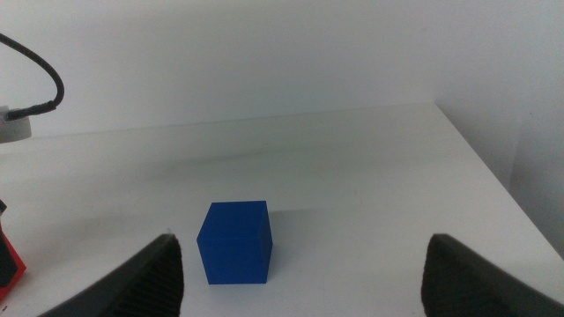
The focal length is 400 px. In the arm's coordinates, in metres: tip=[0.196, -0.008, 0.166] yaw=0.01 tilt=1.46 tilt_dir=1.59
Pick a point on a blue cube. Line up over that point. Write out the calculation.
Blue cube: pixel (233, 240)
Spot straight below the gripper: below the image
Error right in the image ≈ -0.054 m
Error up in the image ≈ 0.155 m
Image right, in the arm's axes = (cos(yaw), sin(yaw)) = (cos(0.01), sin(0.01)) = (1.000, 0.010)
Image up, in the arm's axes = (-sin(yaw), cos(yaw)) = (-0.010, 1.000)
Move = error right · image right + error up · image up = -0.054 · (1.000, 0.010) + 0.155 · (-0.010, 1.000) = (-0.056, 0.154) m
Target = tip + move = (0.196, -0.008) + (-0.056, 0.154) = (0.140, 0.146) m
Length of the move = √((-0.056)² + 0.154²) = 0.164 m
Lined up to begin with (within 0.02 m)? 0.164 ≥ 0.02, so no
